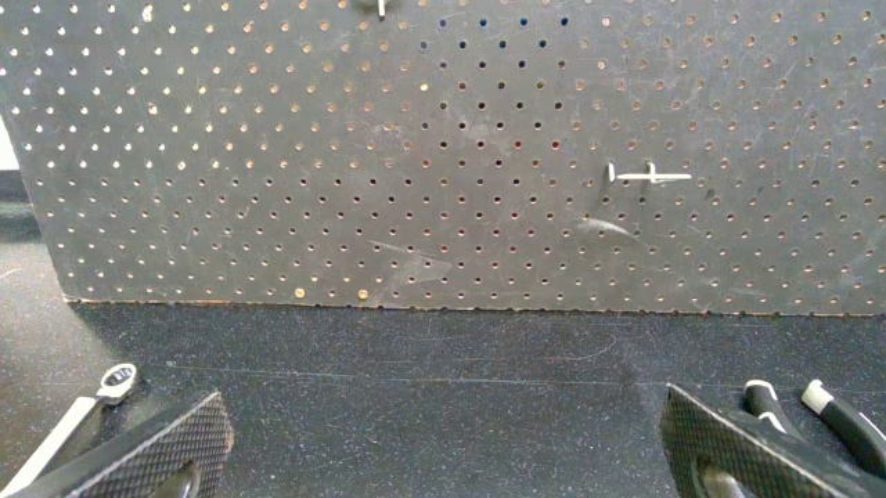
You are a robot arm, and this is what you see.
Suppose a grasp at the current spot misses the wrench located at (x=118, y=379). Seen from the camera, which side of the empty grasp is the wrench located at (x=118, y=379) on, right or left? left
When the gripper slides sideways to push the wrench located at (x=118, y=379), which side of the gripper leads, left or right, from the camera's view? left
